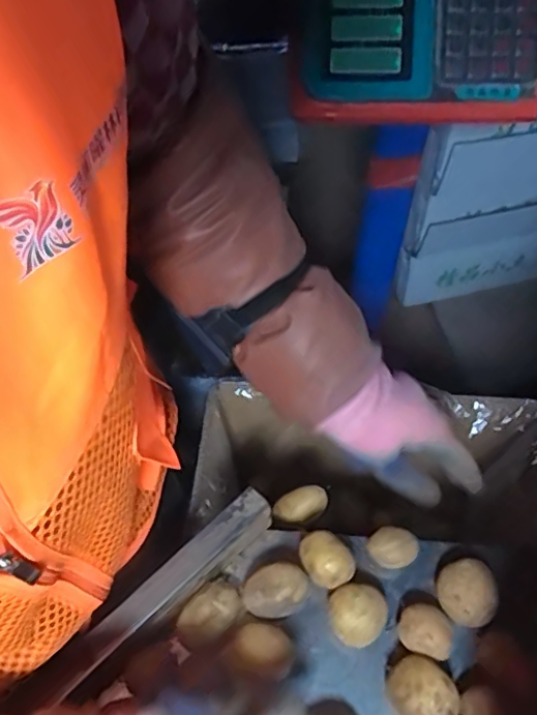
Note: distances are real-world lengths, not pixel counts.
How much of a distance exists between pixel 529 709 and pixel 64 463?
402 mm

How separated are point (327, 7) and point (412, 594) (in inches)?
21.37

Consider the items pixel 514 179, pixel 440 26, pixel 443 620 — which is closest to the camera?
pixel 443 620

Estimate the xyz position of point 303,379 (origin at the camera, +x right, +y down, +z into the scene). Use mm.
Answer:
(27, 17, 443)

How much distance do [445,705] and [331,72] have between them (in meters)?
0.557

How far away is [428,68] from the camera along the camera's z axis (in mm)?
575

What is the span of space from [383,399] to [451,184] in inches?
27.63

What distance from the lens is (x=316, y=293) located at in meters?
0.443

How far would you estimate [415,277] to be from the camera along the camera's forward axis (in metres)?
1.253

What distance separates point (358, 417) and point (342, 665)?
0.212 meters

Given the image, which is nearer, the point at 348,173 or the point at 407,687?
the point at 407,687

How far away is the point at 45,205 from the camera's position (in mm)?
194

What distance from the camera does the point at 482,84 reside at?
566 mm

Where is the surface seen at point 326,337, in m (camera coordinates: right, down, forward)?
(0.043, -0.014, 0.434)

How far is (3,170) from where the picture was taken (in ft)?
0.598

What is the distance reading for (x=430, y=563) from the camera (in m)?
0.519

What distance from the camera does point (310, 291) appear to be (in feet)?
1.441

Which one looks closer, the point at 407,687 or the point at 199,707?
the point at 199,707

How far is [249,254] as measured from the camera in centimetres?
41.4

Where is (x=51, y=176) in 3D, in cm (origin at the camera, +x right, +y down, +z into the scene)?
(-7.0, -5.8, 19.0)

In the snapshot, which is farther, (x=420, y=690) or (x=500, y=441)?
(x=500, y=441)

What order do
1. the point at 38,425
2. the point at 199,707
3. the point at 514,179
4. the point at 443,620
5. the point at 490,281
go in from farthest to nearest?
the point at 490,281, the point at 514,179, the point at 443,620, the point at 199,707, the point at 38,425

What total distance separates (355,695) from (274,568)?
0.398 feet
